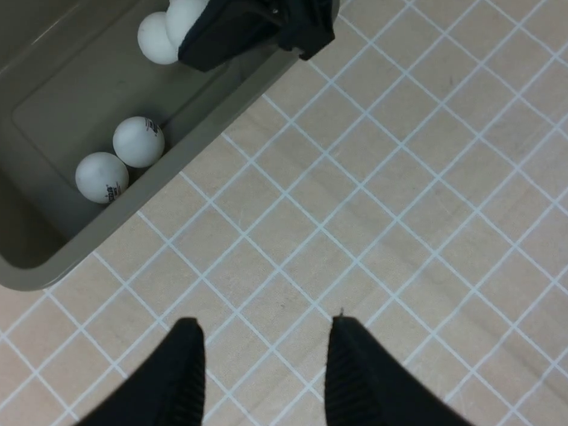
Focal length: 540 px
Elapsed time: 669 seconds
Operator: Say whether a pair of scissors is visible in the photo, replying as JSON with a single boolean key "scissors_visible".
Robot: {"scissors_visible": false}
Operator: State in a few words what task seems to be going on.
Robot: Picking or placing white balls
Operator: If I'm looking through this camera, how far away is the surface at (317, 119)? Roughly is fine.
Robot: 46 centimeters
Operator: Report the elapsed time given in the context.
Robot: 669 seconds
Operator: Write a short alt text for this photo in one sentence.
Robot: White balls in a dark grey container on a tiled surface, with black gripper parts in view.
